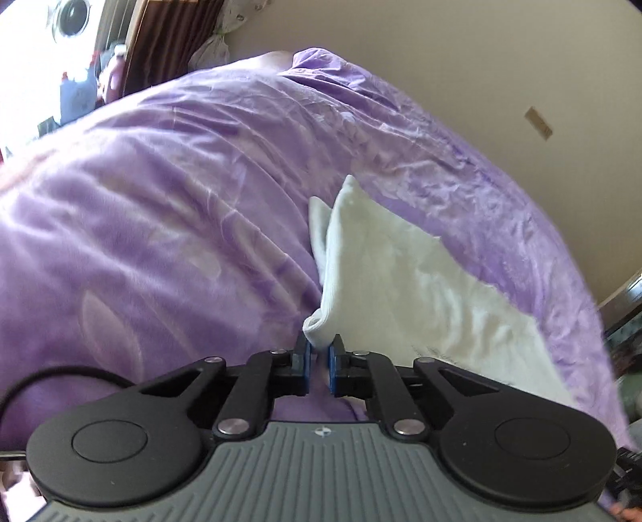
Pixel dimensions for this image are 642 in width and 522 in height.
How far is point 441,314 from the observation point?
1.129ft

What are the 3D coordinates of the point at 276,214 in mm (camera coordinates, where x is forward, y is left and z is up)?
(273, 41, 50)

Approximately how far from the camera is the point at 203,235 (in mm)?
183

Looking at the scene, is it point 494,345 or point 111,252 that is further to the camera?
point 494,345

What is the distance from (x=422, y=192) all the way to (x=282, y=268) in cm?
39.7

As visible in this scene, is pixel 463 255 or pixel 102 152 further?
pixel 463 255

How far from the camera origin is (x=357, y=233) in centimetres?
32.1

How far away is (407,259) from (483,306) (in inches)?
6.55

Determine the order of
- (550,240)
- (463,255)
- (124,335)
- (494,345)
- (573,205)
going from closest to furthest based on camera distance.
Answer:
(124,335), (494,345), (463,255), (550,240), (573,205)

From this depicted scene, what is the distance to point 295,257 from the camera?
25.5cm

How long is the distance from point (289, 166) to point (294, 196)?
0.150 feet

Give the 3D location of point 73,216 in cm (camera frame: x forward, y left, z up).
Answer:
(12.5, 14.2, 2.9)

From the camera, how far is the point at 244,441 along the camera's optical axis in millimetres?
55

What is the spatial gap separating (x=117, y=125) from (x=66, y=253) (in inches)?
7.75

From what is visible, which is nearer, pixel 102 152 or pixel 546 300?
pixel 102 152

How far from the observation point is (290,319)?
204mm

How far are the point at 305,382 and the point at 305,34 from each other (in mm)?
1971

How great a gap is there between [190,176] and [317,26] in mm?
1822

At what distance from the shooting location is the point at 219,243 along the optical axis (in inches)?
7.41

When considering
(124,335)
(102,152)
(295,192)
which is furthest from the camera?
(295,192)

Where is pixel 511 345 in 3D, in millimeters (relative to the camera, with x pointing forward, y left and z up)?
(390, -301, -122)

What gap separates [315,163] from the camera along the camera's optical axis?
0.38 metres

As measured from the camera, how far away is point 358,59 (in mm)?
1481
